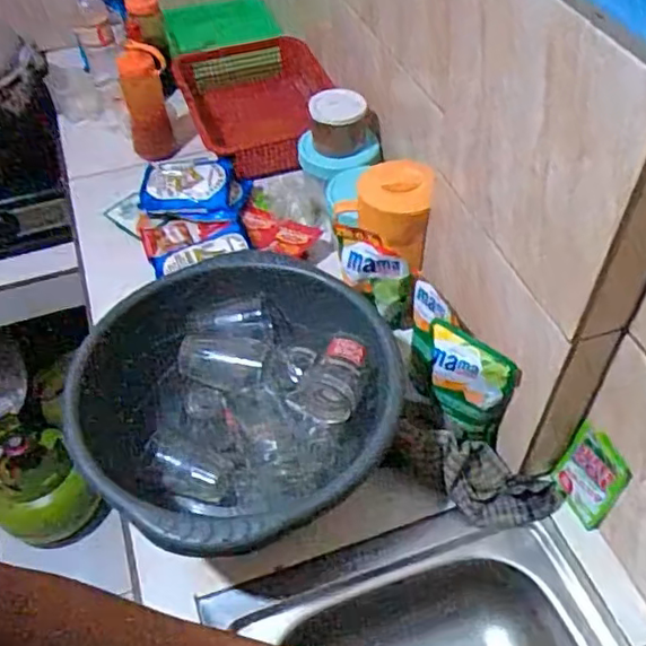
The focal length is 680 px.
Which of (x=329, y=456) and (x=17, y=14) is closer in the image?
(x=329, y=456)

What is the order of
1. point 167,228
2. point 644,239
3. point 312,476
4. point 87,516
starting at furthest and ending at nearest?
point 87,516
point 167,228
point 312,476
point 644,239

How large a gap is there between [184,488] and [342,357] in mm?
242

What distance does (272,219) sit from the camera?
1098 mm

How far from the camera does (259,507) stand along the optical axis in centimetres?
75.9

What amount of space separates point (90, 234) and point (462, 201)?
2.659 feet

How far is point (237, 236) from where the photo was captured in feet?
3.482

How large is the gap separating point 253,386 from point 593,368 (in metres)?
0.356

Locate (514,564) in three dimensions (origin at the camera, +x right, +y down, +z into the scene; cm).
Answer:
(21.7, 27.3, 76.3)

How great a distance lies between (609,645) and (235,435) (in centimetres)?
46.1

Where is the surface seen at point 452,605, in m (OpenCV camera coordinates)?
(0.151, 0.330, 0.785)

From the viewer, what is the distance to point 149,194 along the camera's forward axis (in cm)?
112.5

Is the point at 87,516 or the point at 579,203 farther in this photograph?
the point at 87,516

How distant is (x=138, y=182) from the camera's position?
1166mm

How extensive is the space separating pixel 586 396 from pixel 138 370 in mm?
495

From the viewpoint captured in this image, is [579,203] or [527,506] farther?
[527,506]

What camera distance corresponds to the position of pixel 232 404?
2.525 ft

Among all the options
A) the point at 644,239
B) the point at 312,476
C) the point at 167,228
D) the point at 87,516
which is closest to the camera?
the point at 644,239

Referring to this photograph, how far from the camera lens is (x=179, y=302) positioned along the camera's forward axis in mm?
829

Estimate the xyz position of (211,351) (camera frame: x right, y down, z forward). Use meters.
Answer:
(-0.124, 0.032, 0.761)

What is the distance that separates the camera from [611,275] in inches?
23.14

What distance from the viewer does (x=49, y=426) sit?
1.600m

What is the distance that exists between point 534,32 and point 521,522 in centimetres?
51.6
